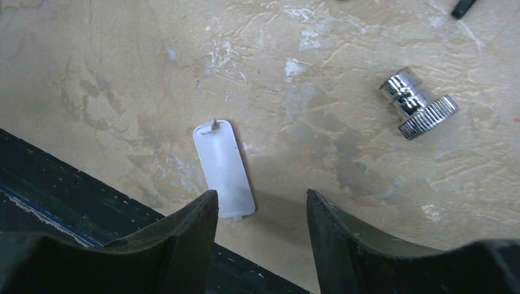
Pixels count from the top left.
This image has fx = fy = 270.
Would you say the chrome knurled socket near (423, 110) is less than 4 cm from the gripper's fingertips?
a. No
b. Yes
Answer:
a
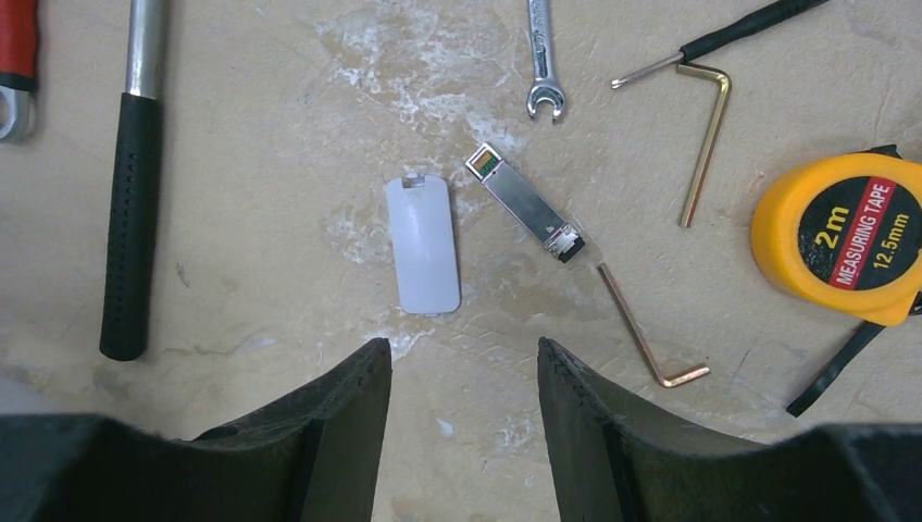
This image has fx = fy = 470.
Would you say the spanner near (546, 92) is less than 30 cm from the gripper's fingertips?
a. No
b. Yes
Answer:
b
